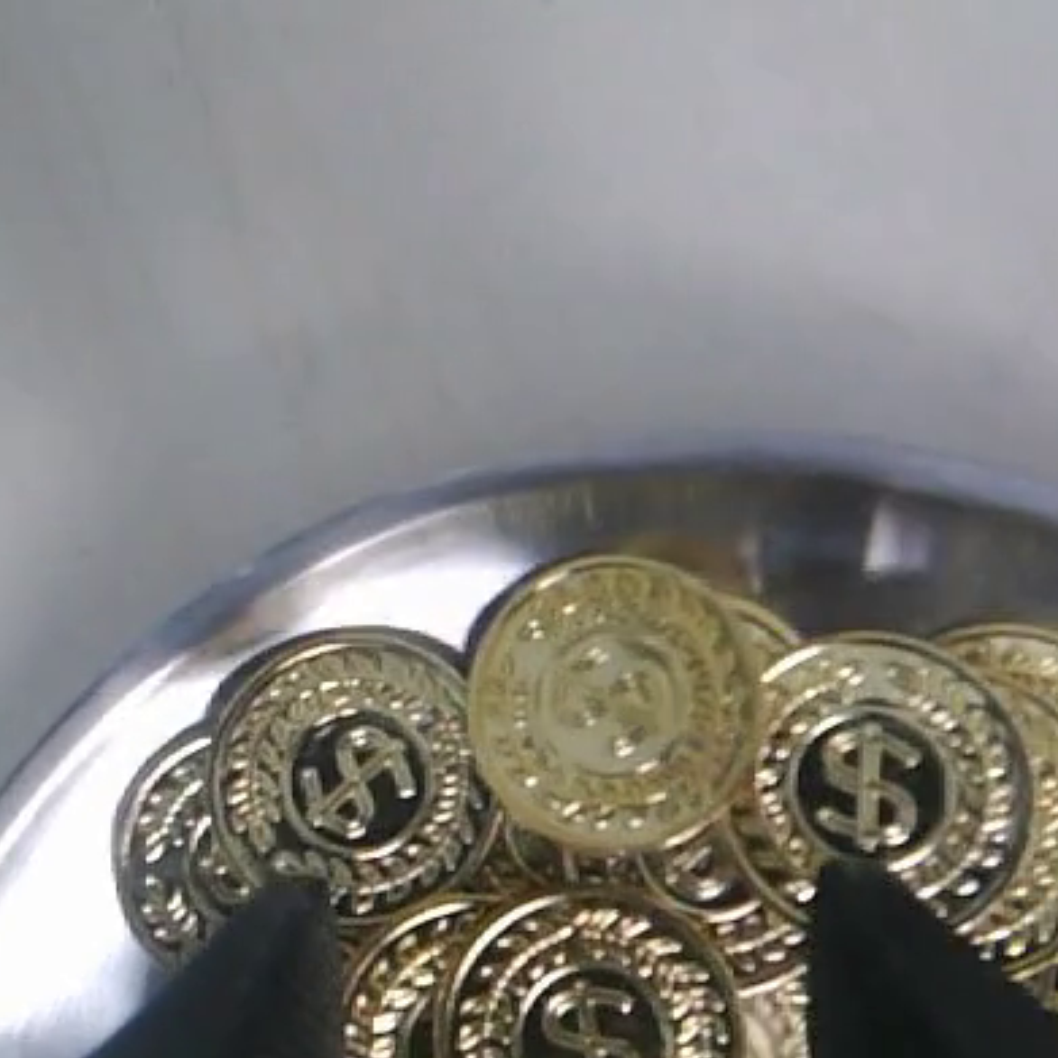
In this picture, how far from the camera is the plate @ <20, 972>? No need to be exact. Say it as you would aloud. -> sixteen centimetres
I'd like the distance from the camera to the gold coin @ <615, 677>. No need to be exact. Say it as you would aloud. -> fifteen centimetres
What is the Euclidean distance between the plate @ <20, 972> and the gold coin @ <615, 677>? No need to be exact. Say it as you would aloud. -> eight centimetres
